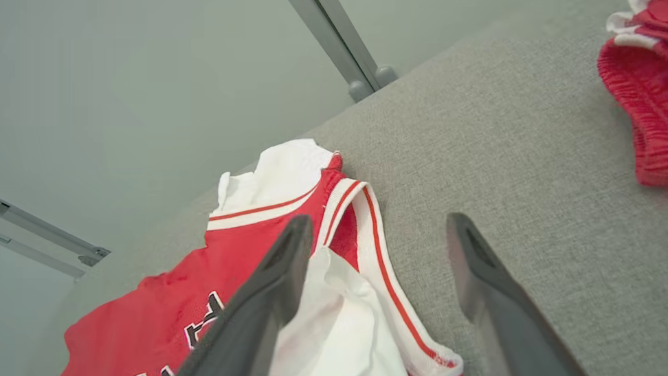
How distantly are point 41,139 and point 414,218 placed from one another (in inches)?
37.71

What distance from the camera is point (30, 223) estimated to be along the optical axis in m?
1.00

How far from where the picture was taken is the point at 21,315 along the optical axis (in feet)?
2.81

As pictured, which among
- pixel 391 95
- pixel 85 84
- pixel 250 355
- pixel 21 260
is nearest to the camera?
pixel 250 355

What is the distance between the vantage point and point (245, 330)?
70 millimetres

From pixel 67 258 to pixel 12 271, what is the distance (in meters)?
0.15

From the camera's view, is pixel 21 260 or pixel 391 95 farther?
pixel 21 260

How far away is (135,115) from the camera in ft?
2.59

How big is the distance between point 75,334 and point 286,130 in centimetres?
54.3

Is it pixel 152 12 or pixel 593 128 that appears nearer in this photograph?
pixel 593 128

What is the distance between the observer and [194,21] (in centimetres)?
65.2

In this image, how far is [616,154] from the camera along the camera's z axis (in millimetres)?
171

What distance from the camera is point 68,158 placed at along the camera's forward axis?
87.0 cm

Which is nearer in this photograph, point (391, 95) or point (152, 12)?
point (391, 95)

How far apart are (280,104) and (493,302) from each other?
0.75m

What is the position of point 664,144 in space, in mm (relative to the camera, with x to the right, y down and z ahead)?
(148, -20, 136)

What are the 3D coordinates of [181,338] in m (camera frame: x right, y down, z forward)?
(-0.126, 0.126, 0.289)

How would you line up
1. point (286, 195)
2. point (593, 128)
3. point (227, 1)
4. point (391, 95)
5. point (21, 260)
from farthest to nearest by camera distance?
point (21, 260) → point (227, 1) → point (391, 95) → point (286, 195) → point (593, 128)

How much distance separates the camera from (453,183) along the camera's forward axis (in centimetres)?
22.4

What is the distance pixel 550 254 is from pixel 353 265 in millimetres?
118

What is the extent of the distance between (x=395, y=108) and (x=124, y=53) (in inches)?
24.26

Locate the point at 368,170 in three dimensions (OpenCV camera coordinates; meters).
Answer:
(0.029, -0.015, 0.289)

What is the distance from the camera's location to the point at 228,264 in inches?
11.53
